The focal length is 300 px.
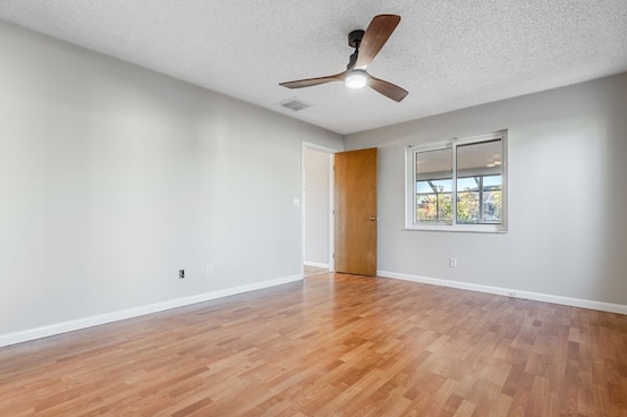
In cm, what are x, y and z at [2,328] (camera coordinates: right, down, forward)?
(-239, 92, 232)

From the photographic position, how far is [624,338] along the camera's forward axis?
250 cm

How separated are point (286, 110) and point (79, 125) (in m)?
2.47

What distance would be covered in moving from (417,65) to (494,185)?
2.08 m

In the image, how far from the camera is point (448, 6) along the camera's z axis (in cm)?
218

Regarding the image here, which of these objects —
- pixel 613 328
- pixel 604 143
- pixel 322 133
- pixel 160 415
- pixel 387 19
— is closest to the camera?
pixel 160 415

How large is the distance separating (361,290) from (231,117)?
2.86 meters

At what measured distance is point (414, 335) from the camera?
256 cm

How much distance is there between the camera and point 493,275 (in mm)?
3981

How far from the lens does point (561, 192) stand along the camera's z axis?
354cm

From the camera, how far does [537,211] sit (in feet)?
12.1

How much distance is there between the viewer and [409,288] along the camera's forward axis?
13.9 feet

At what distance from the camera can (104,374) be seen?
192 centimetres

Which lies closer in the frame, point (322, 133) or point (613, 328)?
point (613, 328)

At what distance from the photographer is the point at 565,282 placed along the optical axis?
3.49m

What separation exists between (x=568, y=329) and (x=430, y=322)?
119cm

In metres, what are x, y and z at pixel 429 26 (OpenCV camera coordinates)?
(0.90, -1.42, 2.41)

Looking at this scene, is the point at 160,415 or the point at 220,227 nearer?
the point at 160,415

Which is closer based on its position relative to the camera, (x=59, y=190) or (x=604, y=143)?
(x=59, y=190)

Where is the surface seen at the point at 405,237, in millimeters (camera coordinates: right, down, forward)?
(1462, 466, 4841)

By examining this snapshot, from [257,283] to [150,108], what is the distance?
2.48m

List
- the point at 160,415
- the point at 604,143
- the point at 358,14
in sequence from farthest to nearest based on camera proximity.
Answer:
the point at 604,143 → the point at 358,14 → the point at 160,415

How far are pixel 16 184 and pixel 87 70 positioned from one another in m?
1.16
